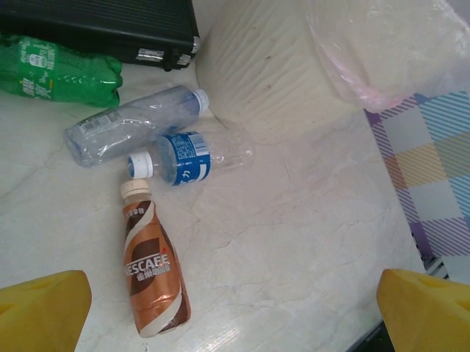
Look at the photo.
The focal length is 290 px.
Is the green bottle at (67, 70) horizontally offset to the right of the gripper? (Y/N)
=> N.
Is the gripper located left or right of the brown-labelled bottle at (150, 275) in the camera view?
=> Right.
Picture-wise, does getting the green bottle at (67, 70) to the brown-labelled bottle at (150, 275) require moving it down or up?
=> Down.
